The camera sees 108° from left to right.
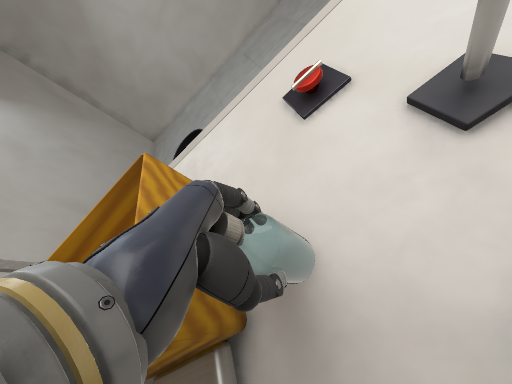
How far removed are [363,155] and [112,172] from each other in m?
2.731

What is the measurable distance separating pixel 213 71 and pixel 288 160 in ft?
10.713

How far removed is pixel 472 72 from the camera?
0.602 feet

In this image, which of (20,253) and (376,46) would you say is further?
(20,253)

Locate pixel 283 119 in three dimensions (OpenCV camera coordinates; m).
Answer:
(0.055, -0.146, 0.376)

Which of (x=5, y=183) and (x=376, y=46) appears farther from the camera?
(x=5, y=183)

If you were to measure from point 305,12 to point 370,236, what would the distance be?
9.039ft

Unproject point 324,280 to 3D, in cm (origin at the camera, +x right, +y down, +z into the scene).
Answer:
(8.0, 10.3, 21.8)

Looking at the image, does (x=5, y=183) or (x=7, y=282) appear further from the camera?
(x=5, y=183)

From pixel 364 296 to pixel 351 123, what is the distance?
0.230 m

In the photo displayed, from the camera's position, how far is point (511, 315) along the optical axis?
0.450ft

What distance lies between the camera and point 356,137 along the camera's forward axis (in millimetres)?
267

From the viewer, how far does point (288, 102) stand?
0.376m

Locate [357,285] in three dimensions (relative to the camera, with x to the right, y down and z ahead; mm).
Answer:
(107, 99, 198)

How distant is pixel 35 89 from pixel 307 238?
3393 millimetres

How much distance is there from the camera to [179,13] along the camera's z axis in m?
2.370

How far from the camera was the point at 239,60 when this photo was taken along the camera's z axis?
259.2 cm

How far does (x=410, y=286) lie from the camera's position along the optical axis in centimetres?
17.4

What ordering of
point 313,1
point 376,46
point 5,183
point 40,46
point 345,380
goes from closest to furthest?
1. point 345,380
2. point 376,46
3. point 5,183
4. point 313,1
5. point 40,46

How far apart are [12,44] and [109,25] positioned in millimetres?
1068

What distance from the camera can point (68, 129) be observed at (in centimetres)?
212.8

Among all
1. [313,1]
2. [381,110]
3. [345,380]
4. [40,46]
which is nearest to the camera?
[345,380]

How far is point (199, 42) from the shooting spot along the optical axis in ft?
8.626
